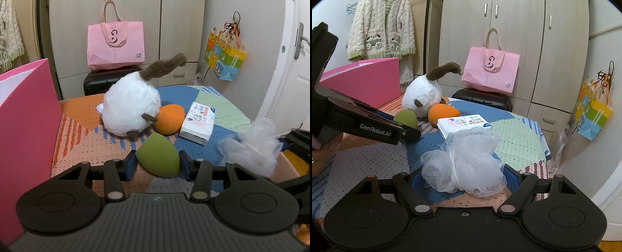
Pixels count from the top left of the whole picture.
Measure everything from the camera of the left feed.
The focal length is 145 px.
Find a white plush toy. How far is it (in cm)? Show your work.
Location: (131, 110)
Edge pixels: (114, 134), (155, 61)
Apparent size = √((155 - 114)² + (134 - 61)²) = 84 px
True size ≈ 10.4 cm
Depth = focal length · true size / apparent size = 145 · 10.4 / 84 = 18.0 cm
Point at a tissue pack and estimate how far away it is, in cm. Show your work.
Location: (198, 123)
Edge pixels: (185, 118), (213, 128)
Apparent size = √((213 - 185)² + (128 - 118)²) = 30 px
True size ≈ 4.2 cm
Depth = focal length · true size / apparent size = 145 · 4.2 / 30 = 20.3 cm
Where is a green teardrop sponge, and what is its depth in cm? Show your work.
Location: (158, 158)
Edge pixels: (142, 143), (179, 173)
Apparent size = √((179 - 142)² + (173 - 143)²) = 48 px
True size ≈ 4.7 cm
Depth = focal length · true size / apparent size = 145 · 4.7 / 48 = 14.2 cm
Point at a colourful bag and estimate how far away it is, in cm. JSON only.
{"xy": [224, 54], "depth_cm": 64.3}
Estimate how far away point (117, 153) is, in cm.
17.6
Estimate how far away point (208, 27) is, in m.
0.85
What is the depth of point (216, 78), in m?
0.91
